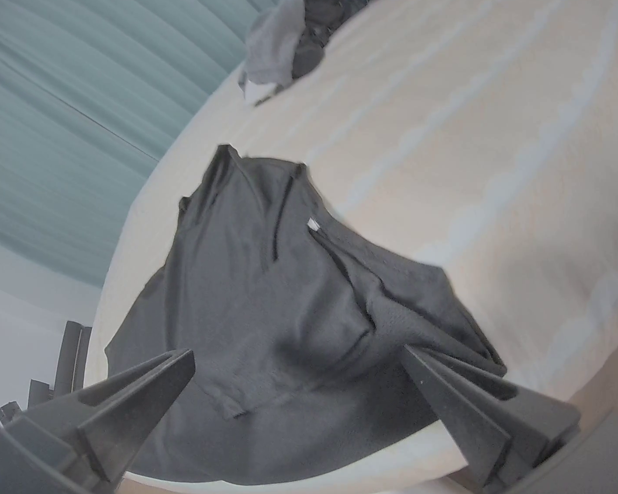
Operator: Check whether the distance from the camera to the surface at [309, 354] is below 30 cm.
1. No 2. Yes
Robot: 2. Yes
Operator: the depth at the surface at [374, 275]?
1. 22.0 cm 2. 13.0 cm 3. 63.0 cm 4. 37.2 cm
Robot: 2. 13.0 cm
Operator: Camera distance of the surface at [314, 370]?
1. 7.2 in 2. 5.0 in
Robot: 2. 5.0 in
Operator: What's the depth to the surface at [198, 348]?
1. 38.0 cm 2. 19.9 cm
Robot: 2. 19.9 cm
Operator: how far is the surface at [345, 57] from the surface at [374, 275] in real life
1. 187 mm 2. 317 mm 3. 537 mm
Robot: 2. 317 mm
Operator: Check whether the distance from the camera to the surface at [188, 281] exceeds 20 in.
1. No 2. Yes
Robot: 1. No
